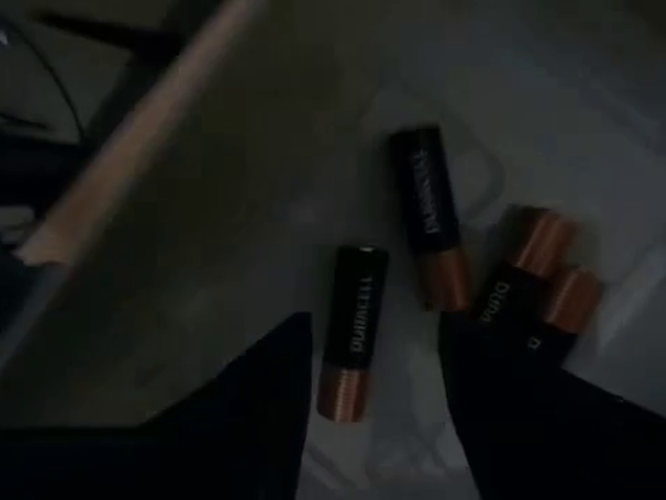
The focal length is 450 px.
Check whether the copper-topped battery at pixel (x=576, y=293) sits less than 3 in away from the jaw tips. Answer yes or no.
Yes
